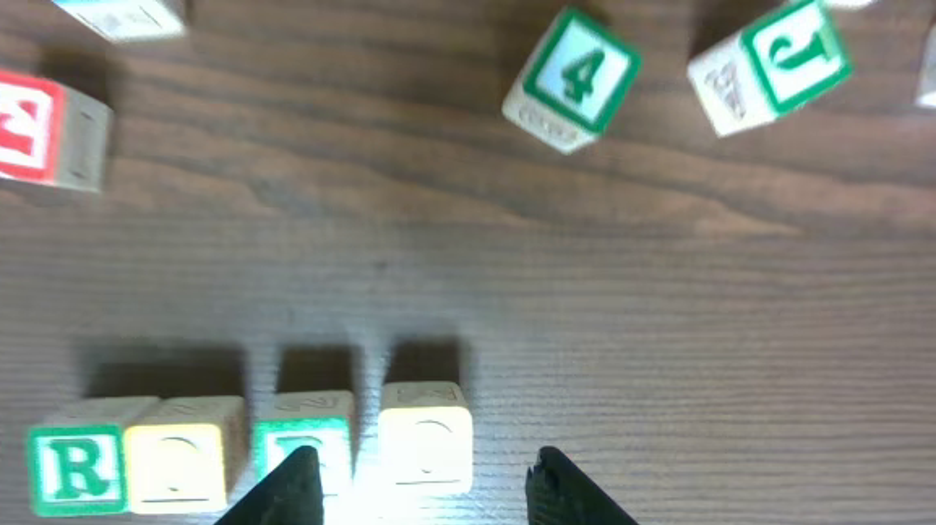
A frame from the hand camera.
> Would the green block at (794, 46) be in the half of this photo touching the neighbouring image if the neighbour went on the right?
yes
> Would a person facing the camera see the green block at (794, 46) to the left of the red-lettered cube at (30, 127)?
yes
